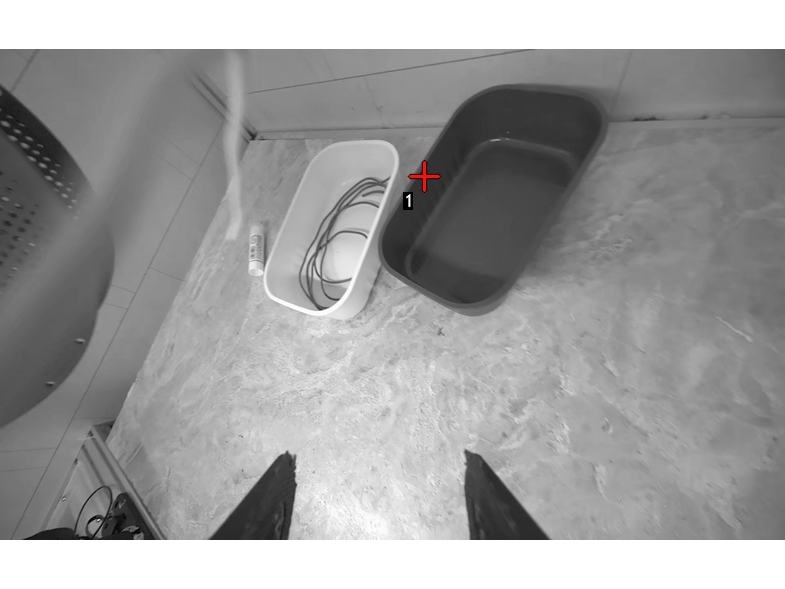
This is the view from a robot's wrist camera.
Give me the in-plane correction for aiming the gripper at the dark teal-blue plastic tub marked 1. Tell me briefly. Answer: I'd say 62mm to the right and 75mm up.
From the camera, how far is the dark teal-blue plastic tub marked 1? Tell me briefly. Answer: It's roughly 345mm from the lens.
